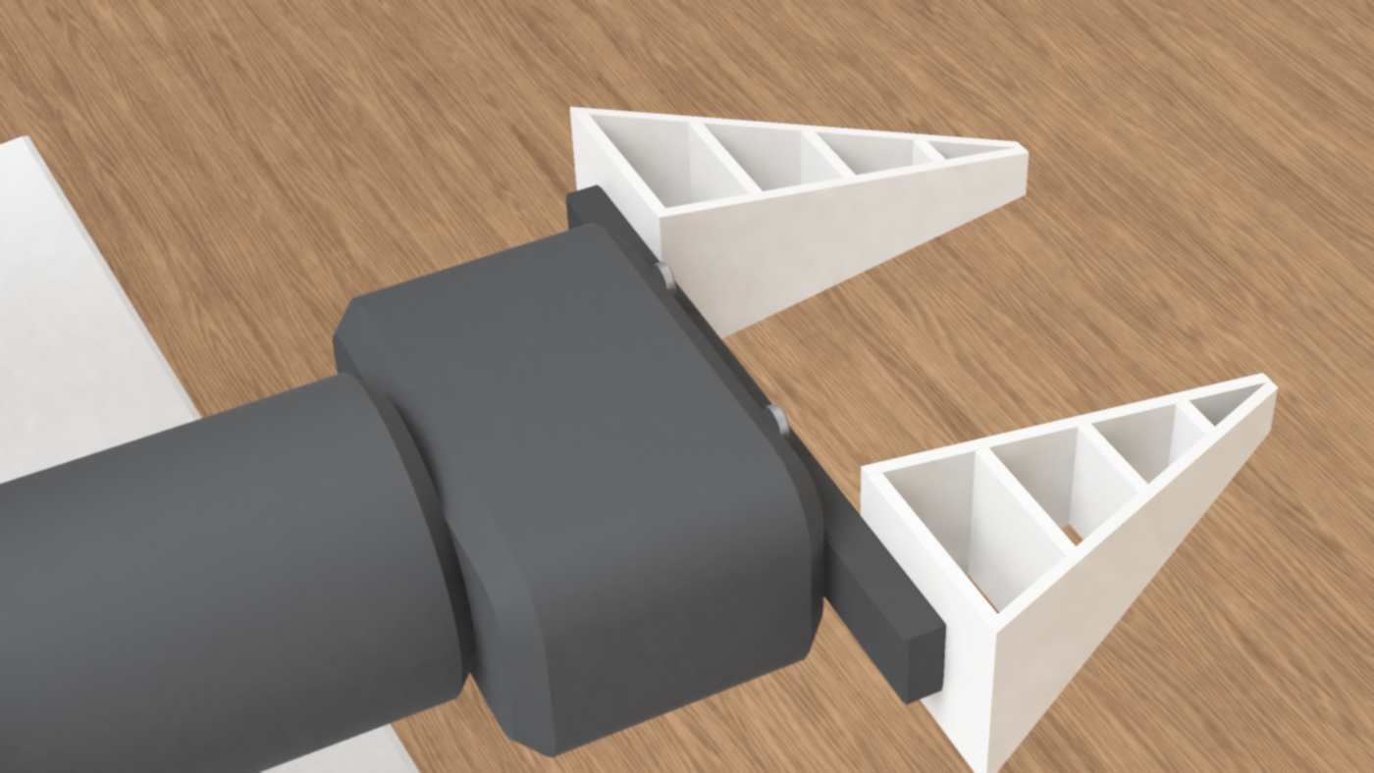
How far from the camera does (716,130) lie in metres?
0.354

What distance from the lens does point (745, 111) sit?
196.7 cm

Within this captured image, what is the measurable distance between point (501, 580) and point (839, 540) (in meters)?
0.044

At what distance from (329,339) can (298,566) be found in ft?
5.061

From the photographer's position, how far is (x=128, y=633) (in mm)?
270

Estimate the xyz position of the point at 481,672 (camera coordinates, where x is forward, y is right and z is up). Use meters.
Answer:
(0.295, -0.026, -0.037)

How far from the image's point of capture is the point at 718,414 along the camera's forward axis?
292 mm

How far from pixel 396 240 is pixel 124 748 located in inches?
63.75

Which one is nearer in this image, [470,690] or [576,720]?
[576,720]

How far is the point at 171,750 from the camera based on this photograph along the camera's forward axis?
275mm

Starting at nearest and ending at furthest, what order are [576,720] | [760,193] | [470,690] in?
[576,720] < [760,193] < [470,690]

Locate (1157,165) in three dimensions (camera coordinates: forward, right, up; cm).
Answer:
(189.8, 38.7, 18.2)

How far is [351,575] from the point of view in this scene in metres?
0.278

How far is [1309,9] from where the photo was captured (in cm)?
202.9

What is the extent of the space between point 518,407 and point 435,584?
1.04 inches

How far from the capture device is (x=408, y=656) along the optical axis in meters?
0.284

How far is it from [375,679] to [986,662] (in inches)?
2.94

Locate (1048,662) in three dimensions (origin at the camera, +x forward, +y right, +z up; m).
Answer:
(0.285, 0.045, -0.034)

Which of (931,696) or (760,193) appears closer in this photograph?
(931,696)

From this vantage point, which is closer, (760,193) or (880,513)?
(880,513)

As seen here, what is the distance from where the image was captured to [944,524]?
300 mm

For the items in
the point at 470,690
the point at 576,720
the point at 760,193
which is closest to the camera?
the point at 576,720

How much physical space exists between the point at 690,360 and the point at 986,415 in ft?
4.707
